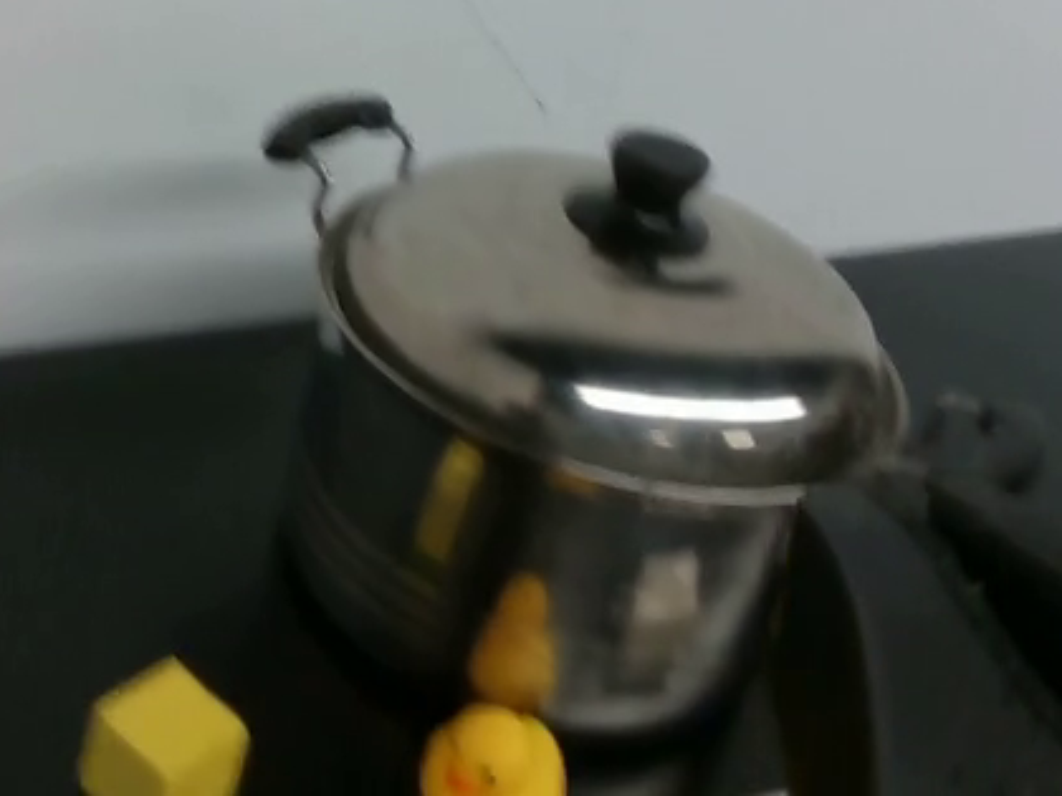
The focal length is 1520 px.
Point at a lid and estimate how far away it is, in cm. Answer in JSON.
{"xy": [615, 322], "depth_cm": 50.9}
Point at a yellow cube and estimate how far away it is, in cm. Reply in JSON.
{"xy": [160, 739], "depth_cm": 47.2}
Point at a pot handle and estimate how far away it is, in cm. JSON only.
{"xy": [324, 120], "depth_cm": 68.7}
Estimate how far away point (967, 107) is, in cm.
99.6
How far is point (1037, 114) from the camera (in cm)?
103.4
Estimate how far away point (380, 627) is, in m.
0.55
